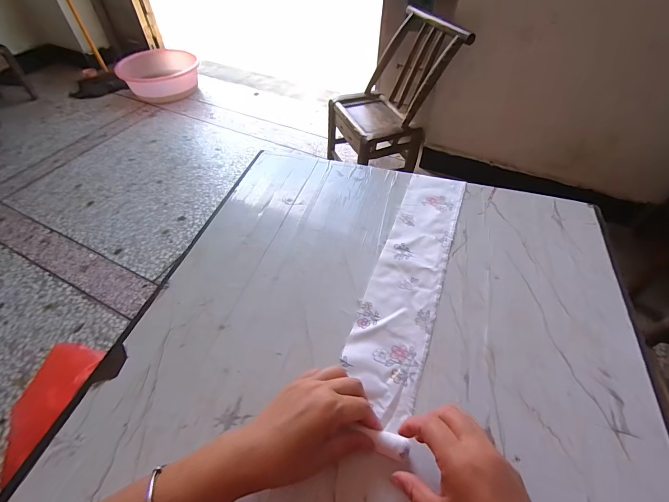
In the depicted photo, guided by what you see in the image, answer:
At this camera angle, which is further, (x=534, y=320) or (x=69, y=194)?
(x=69, y=194)

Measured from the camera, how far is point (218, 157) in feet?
5.63

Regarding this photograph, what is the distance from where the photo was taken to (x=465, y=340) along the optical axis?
39.8cm

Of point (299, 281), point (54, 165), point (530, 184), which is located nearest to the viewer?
point (299, 281)

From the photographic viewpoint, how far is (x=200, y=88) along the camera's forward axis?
7.515ft

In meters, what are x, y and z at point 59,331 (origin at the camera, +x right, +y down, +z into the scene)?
(-0.930, 0.273, 1.118)

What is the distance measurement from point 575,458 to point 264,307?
363 mm

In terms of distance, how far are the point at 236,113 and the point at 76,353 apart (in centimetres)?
180.5

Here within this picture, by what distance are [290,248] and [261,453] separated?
0.926 feet

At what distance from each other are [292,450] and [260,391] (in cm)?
10.4

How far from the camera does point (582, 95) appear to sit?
124.0 cm

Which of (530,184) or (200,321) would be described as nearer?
(200,321)

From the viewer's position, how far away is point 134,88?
7.140ft

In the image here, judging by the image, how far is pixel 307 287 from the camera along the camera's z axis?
44.4cm

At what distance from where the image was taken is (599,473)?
1.019 feet

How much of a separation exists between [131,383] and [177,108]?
87.65 inches

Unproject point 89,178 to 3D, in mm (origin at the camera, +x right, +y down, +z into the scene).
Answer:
(-1201, -353, 1619)

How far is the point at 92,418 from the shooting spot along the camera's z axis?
344 millimetres

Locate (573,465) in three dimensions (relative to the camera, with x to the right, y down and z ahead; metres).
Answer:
(0.228, 0.206, 0.316)

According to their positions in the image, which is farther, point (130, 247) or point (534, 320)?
point (130, 247)

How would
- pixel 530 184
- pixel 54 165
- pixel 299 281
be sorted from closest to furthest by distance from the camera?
1. pixel 299 281
2. pixel 530 184
3. pixel 54 165

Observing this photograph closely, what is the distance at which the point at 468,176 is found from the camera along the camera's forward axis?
1.58m

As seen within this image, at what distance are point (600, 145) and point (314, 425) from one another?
5.110 ft
